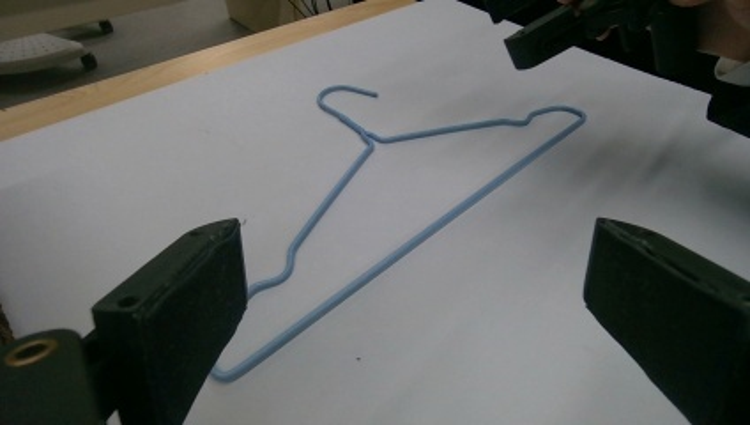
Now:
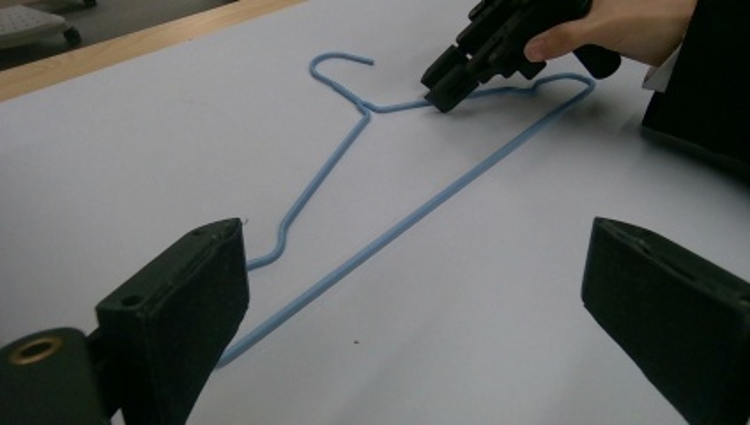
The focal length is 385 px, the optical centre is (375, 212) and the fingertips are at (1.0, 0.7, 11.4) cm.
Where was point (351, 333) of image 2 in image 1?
[354, 350]
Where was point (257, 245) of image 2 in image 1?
[266, 266]
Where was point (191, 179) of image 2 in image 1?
[205, 205]
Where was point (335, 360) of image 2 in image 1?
[338, 376]
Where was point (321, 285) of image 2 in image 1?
[326, 305]
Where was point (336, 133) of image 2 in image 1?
[342, 162]
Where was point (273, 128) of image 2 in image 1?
[283, 157]
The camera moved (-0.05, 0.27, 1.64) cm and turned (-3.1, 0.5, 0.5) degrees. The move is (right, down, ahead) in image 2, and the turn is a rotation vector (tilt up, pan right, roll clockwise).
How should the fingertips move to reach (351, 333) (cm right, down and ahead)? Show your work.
In image 1: (354, 350)
Lens distortion: small
Corrected for the turn = (354, 350) rotated by (3.1, -0.5, -0.5) degrees = (352, 327)
Shift in y = 327 − 333 = -6 px, too small to triangulate
Depth by eye ≈ 20.2 cm
Right of the camera = (x − centre x) × depth / focal length = (351 − 375) × 20.2 / 385 = -1.3 cm
Down from the camera = (y − centre y) × depth / focal length = (333 − 212) × 20.2 / 385 = 6.3 cm
Offset = (right, down, depth) − fingertips = (-1.3, 6.3, 20.2) − (1.0, 0.7, 11.4) = (-2.3, 5.6, 8.8) cm
Between the fingers? no
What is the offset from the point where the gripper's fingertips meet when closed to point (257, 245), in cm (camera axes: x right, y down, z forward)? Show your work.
In image 1: (266, 266)
Lens distortion: small
Corrected for the turn = (266, 266) rotated by (3.1, -0.5, -0.5) degrees = (263, 246)
Shift in x = 263 − 257 = 6 px, too small to triangulate
Depth by eye ≈ 23.4 cm
Right of the camera = (x − centre x) × depth / focal length = (257 − 375) × 23.4 / 385 = -7.2 cm
Down from the camera = (y − centre y) × depth / focal length = (245 − 212) × 23.4 / 385 = 2.0 cm
Offset = (right, down, depth) − fingertips = (-7.2, 2.0, 23.4) − (1.0, 0.7, 11.4) = (-8.2, 1.3, 12.0) cm
Between the fingers? no
